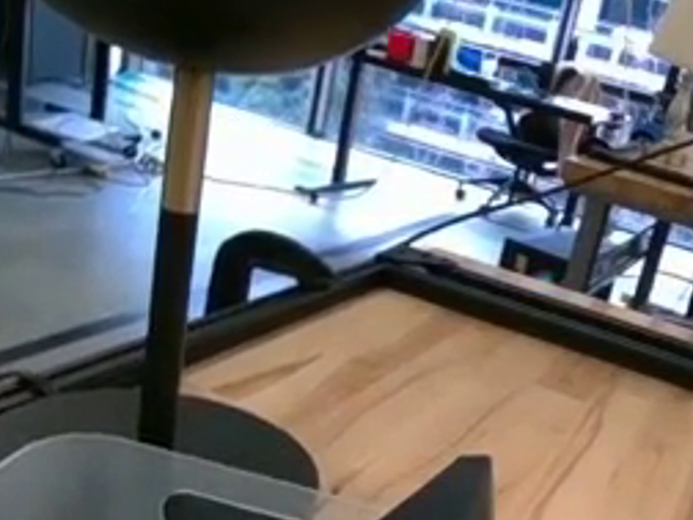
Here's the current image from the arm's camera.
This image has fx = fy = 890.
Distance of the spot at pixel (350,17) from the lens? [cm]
32.0
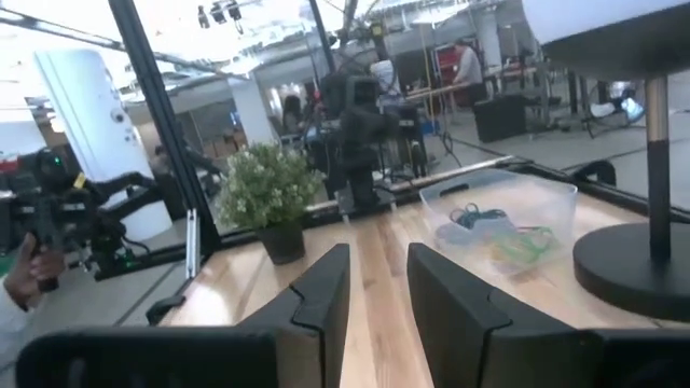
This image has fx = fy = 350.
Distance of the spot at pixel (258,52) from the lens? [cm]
441.1
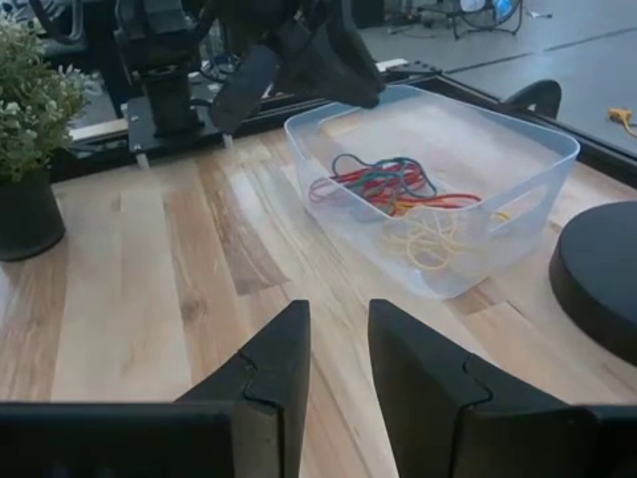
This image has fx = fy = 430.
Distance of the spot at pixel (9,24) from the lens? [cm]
30.2
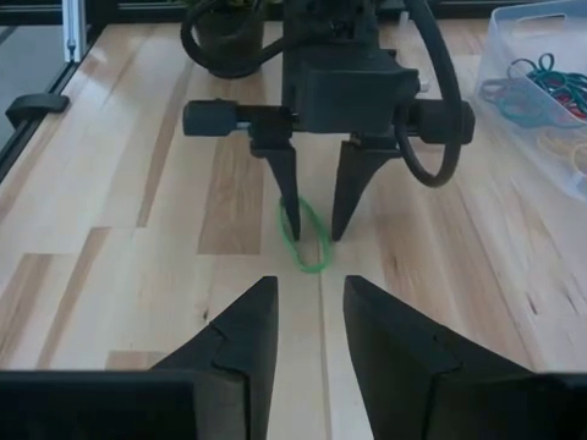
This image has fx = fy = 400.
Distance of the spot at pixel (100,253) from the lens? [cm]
28.7
